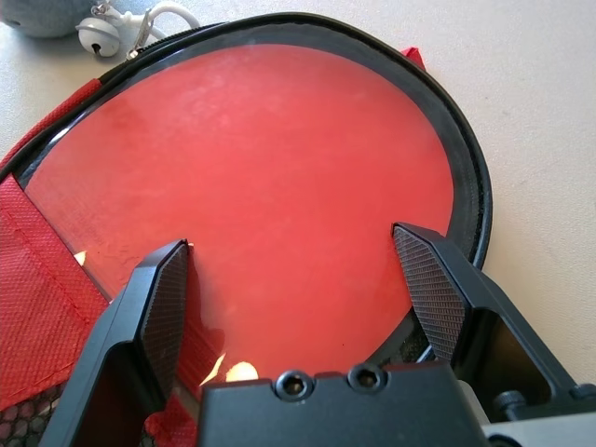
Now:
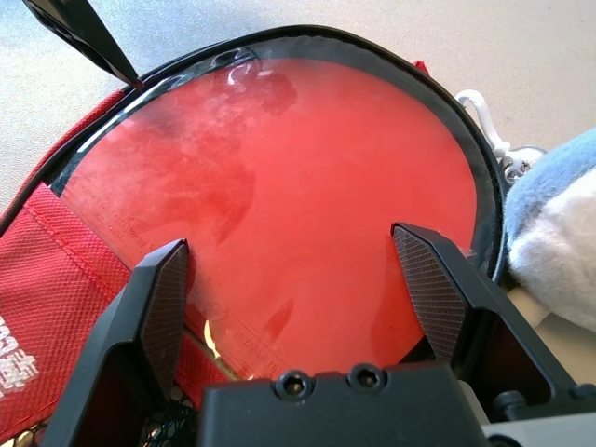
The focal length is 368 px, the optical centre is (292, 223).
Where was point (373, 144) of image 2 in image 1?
[346, 141]
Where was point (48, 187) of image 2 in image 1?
[16, 180]
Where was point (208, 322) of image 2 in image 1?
hidden
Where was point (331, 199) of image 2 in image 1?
[295, 199]
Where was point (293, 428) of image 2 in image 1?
on the gripper
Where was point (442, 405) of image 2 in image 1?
on the gripper
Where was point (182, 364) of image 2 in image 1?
on the gripper
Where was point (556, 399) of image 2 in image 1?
on the gripper
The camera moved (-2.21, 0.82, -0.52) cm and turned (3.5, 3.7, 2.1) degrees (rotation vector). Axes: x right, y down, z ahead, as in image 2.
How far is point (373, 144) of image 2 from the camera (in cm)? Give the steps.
Match in image 1: (346, 141)
Lens distortion: small
Corrected for the turn = (346, 141) rotated by (-3.5, -3.7, -2.1) degrees = (319, 163)
Shift in x = 319 - 373 = -54 px
Pixels from centre = 319 - 292 = 27 px
Depth = (focal length * move right - pixels from centre * move ahead) / shift = (368 * (-2.21) - 27 * (-0.52)) / (-54) = (-813.28 - (-14.04)) / (-54) = -799.24 / (-54) = 14.8 cm
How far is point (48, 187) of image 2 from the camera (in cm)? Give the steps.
Match in image 1: (16, 180)
Lens distortion: small
Corrected for the turn = (16, 180) rotated by (-3.5, -3.7, -2.1) degrees = (-23, 212)
Shift in x = -23 - 48 = -71 px
Pixels from centre = -23 - 292 = -315 px
Depth = (focal length * move right - pixels from centre * move ahead) / shift = (368 * (-2.21) - (-315) * (-0.52)) / (-71) = (-813.28 - 163.8) / (-71) = -977.08 / (-71) = 13.8 cm
